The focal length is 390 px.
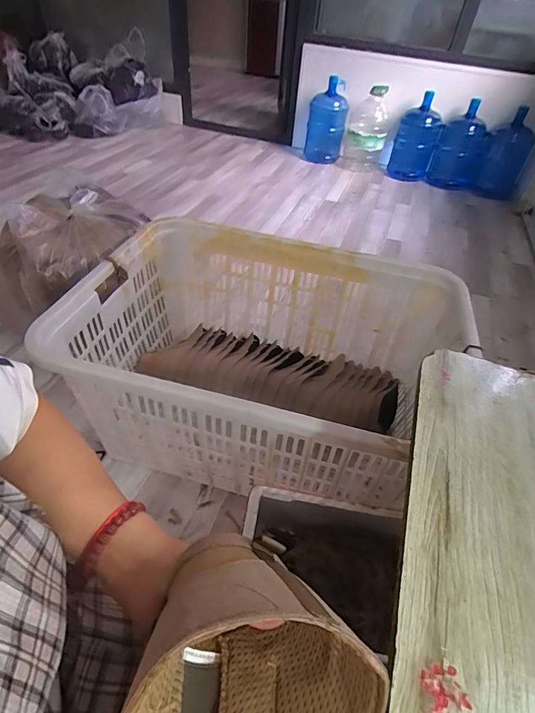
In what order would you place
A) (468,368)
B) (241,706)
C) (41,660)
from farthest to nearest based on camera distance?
(468,368) → (241,706) → (41,660)

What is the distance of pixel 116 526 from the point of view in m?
0.30

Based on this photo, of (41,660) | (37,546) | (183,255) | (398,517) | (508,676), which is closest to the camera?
(41,660)

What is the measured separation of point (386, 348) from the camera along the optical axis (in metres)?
1.16

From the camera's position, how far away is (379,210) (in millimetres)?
2446

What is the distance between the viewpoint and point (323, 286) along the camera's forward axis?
1123mm

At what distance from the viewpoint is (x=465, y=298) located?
3.146 feet

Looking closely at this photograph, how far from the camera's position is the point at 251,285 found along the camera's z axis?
46.39 inches

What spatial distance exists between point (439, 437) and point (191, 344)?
2.617ft

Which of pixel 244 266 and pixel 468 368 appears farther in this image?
pixel 244 266

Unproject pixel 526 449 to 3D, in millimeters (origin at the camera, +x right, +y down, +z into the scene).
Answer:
(297, 107, 449)

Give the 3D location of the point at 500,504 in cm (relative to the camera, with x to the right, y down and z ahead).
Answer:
(23.7, 15.1, 39.7)

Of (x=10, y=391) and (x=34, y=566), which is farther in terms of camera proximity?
(x=10, y=391)

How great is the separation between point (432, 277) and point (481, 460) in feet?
2.19

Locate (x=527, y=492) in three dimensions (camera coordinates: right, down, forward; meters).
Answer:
(0.273, 0.143, 0.411)

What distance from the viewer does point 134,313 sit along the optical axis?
1.05m

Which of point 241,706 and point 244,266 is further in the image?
point 244,266

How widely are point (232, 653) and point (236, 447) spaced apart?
0.44 meters

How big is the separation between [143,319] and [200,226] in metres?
0.30

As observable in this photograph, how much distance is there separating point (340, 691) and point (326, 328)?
998 mm

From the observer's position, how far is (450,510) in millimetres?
387

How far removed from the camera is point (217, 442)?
0.74 m

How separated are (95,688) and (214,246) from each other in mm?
996
